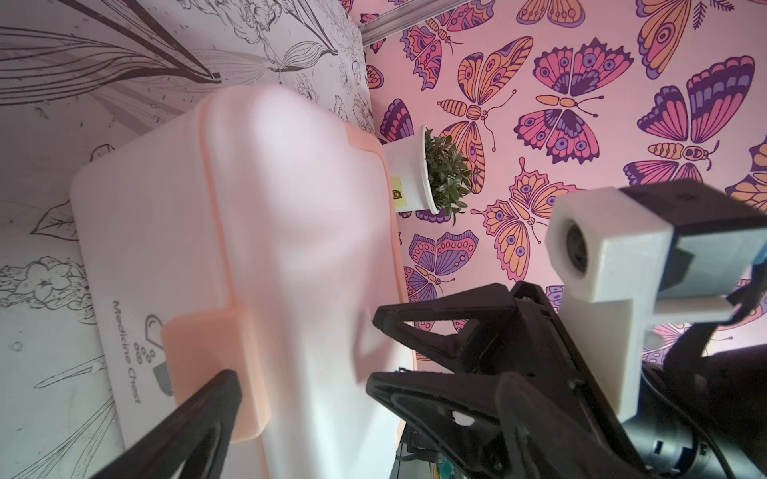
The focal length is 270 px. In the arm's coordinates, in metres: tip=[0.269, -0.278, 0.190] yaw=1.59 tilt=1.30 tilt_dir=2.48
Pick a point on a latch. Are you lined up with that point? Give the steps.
Latch: at (207, 365)
Going straight down, the gripper lands at: (301, 382)
Error right in the picture ≈ -0.026 m
Error up in the picture ≈ 0.007 m
Picture right, in the arm's axes = (cos(yaw), sin(yaw)) = (cos(1.59), sin(1.59)) = (-0.019, 1.000)
Picture up, in the arm's axes = (-sin(yaw), cos(yaw)) = (-1.000, -0.019)
Move = error right · picture right + error up · picture up = -0.026 · (-0.019, 1.000) + 0.007 · (-1.000, -0.019) = (-0.007, -0.026) m
Goal = tip + move = (0.269, -0.278) + (-0.007, -0.026) = (0.262, -0.304) m
Distance to move = √((-0.007)² + (-0.026)²) = 0.027 m
Lined up (within 0.02 m)? 0.027 ≥ 0.02, so no
